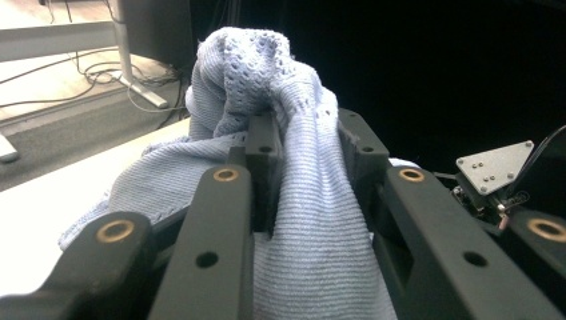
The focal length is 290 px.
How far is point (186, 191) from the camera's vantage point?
108 millimetres

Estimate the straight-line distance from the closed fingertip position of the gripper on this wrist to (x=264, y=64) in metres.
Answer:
0.03

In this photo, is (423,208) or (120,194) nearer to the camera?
(423,208)

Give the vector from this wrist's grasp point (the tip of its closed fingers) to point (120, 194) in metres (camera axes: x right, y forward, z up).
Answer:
(-0.068, 0.004, -0.018)

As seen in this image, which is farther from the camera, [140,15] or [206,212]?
[140,15]

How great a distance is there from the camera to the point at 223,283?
48 millimetres

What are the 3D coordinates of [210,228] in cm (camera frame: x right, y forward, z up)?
(-1.5, 6.0, -1.4)

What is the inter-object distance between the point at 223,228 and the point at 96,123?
5.926ft

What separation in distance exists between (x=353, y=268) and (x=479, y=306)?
3.8 centimetres

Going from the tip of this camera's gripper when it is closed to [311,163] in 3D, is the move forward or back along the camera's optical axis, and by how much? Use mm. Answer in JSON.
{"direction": "back", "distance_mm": 20}

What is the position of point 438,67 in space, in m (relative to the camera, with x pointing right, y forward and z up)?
(0.580, 1.072, 0.345)

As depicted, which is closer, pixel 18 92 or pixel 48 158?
pixel 48 158

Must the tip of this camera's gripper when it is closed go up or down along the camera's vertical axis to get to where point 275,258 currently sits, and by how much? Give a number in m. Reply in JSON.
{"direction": "down", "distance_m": 0.031}

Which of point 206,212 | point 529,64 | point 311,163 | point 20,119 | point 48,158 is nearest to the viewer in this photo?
point 206,212

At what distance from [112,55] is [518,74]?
241.8 centimetres

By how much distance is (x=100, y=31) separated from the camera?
1.63 m

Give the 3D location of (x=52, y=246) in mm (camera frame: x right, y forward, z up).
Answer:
(-287, 359, -108)

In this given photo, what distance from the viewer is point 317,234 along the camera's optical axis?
0.08 meters

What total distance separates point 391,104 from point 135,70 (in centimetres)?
178.6

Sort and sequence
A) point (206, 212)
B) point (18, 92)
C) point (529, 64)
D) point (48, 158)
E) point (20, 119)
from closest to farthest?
point (206, 212) → point (529, 64) → point (48, 158) → point (20, 119) → point (18, 92)

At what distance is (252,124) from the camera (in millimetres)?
100

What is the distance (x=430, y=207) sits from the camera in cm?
6.8

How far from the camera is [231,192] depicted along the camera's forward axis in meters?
0.07

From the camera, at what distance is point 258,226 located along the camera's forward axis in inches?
3.49

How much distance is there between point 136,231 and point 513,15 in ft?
3.88

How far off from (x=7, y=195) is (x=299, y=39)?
4.143 ft

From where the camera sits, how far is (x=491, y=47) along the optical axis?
94.4 centimetres
